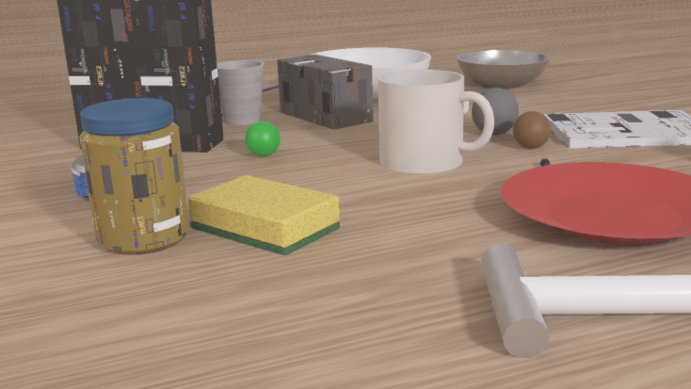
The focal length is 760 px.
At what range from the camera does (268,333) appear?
1.593 feet

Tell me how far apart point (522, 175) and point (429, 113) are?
120 mm

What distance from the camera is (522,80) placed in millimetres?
1157

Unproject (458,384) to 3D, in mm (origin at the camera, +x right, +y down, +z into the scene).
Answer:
(64, 107, 423)

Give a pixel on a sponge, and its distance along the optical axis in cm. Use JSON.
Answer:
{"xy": [265, 214], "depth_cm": 60.6}

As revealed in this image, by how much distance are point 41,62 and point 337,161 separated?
3.168 feet

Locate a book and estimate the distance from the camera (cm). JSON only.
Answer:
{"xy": [632, 129], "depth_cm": 88.4}

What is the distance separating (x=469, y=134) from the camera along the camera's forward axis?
0.931 metres

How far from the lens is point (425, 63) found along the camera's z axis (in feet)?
3.613

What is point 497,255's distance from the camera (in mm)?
525

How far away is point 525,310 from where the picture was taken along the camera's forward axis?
0.447 metres

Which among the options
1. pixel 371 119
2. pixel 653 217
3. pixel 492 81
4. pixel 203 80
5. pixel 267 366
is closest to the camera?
pixel 267 366

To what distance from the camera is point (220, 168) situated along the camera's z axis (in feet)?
2.723

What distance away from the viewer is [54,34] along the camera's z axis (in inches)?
78.47

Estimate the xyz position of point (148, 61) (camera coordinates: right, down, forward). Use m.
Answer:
(-0.222, -0.150, 0.866)

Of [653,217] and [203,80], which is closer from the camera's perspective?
[653,217]

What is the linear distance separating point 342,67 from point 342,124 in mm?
73

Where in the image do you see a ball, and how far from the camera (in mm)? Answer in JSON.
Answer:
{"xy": [501, 109], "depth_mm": 889}

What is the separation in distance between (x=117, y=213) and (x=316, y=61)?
0.485 m

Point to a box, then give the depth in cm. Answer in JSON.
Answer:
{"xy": [326, 90], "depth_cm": 96.6}

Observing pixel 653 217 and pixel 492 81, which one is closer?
pixel 653 217
